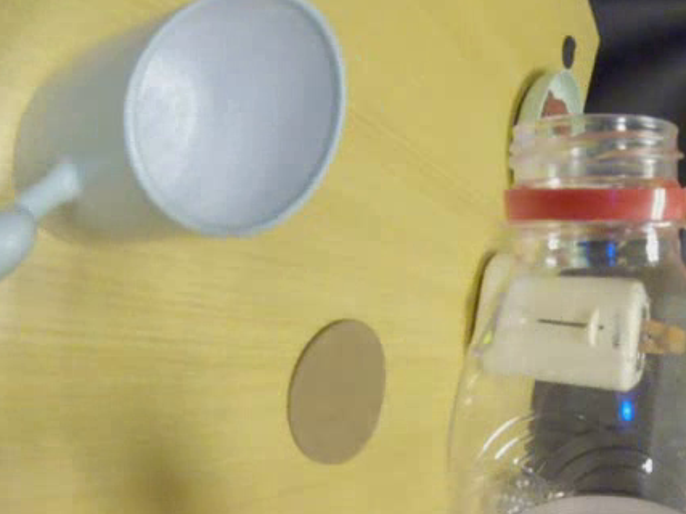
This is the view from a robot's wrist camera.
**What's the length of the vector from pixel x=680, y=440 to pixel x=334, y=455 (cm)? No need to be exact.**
It's about 33 centimeters.

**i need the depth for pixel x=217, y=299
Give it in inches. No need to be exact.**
It's about 12 inches away.

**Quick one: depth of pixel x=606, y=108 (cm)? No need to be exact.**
The camera is 80 centimeters from pixel x=606, y=108.

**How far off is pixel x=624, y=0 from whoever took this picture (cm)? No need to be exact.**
It's roughly 83 centimeters from the lens.

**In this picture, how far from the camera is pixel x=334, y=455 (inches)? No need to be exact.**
Around 14 inches.

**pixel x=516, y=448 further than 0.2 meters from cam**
Nope

